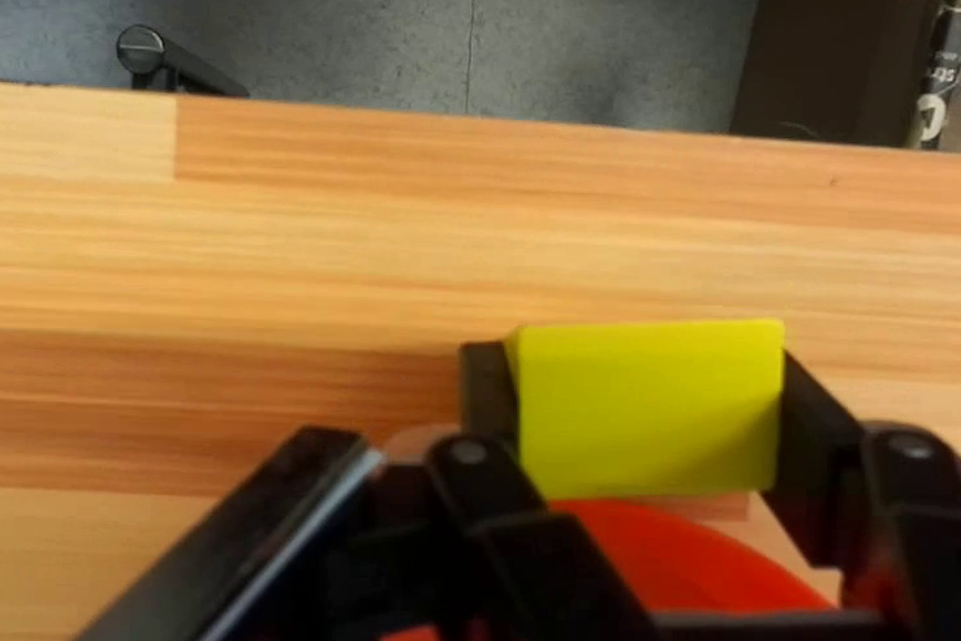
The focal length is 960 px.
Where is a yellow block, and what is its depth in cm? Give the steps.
Position in the image: (650, 409)
Opposite edges: (644, 324), (650, 497)
Span in the image = √((650 - 644)² + (497 - 324)²) = 173 px
Actual span ≈ 2.8 cm
Distance from the camera = focal length · actual span / span in the image = 960 · 2.8 / 173 = 15.5 cm
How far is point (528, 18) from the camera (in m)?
0.73
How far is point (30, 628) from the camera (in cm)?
19.4
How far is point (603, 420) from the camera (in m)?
0.15
